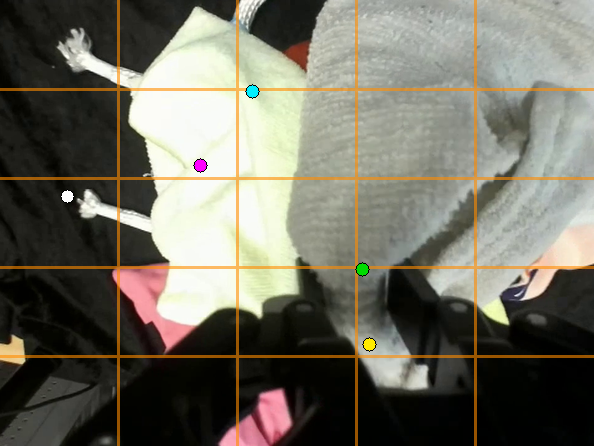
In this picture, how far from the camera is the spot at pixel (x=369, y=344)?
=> 15.7 cm
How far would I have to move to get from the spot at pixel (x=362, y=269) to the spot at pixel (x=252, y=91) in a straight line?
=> 13.6 cm
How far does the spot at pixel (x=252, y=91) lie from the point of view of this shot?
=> 24.5 cm
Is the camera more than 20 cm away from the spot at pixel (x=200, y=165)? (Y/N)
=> Y
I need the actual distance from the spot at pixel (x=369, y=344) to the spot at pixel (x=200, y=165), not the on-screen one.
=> 17.5 cm
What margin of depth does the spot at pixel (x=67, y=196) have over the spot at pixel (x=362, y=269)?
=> 24.9 cm
